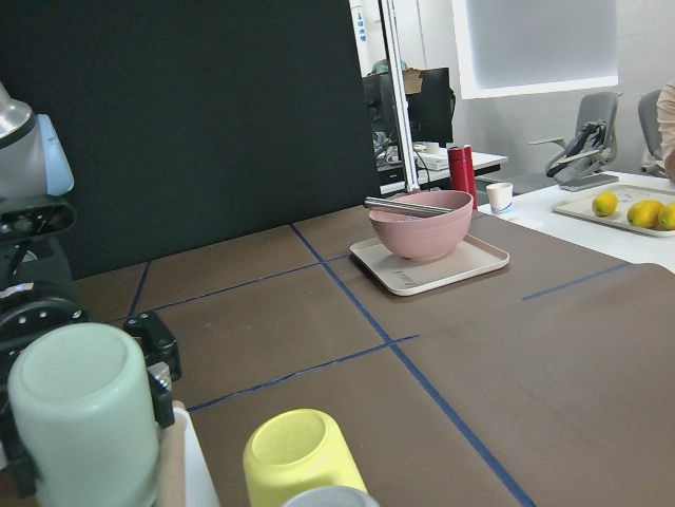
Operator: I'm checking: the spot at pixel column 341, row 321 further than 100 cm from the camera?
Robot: Nope.
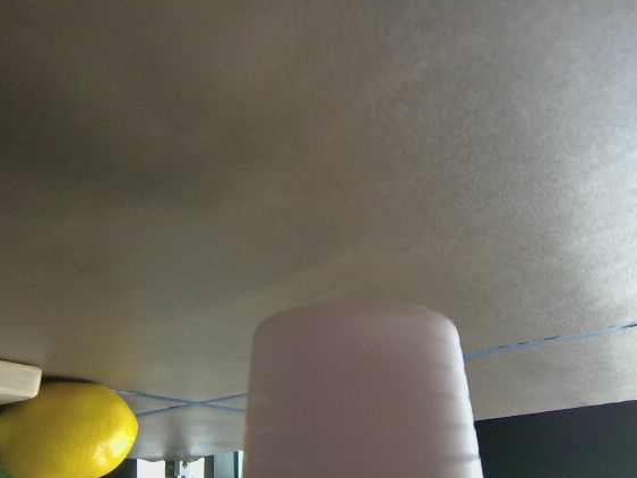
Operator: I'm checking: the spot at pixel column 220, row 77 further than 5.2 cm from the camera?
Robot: Yep.
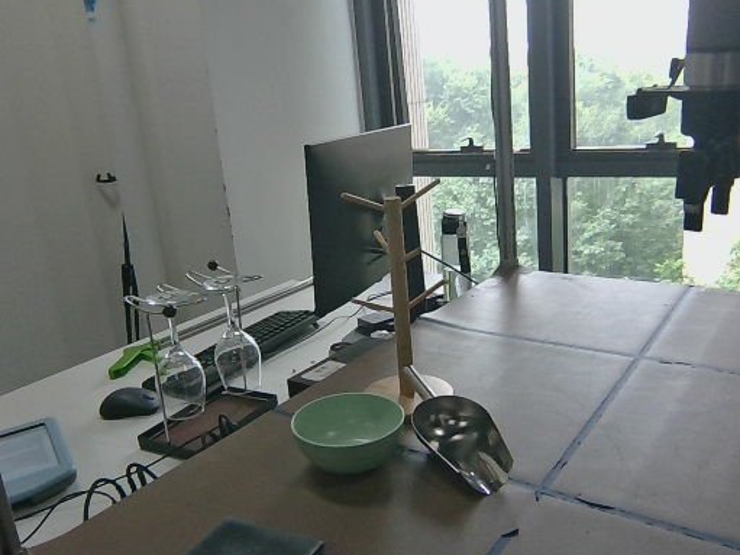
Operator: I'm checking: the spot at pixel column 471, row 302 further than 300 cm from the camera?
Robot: Nope.
